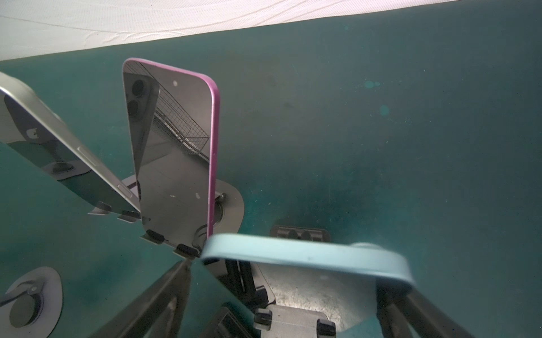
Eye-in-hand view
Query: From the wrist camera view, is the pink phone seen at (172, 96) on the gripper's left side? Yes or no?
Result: Yes
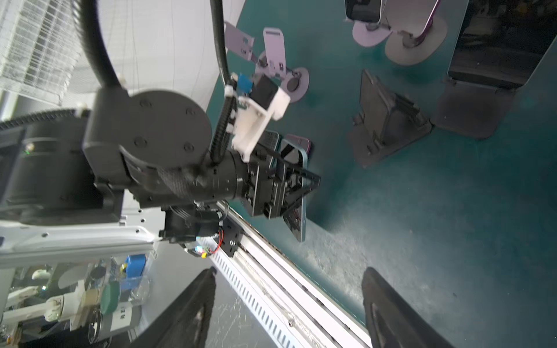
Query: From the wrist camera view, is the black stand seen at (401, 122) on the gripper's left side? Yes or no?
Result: No
